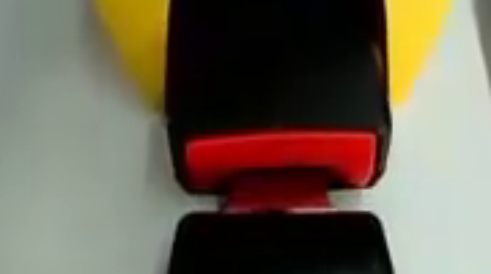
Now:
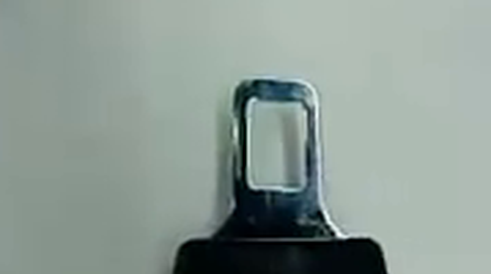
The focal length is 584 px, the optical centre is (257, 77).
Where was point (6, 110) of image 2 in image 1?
out of view
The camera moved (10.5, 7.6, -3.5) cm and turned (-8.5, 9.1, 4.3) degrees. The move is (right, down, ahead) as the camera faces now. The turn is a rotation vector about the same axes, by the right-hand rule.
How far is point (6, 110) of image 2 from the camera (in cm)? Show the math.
In image 1: out of view, so can't triangulate
Depth ≈ 16.0 cm
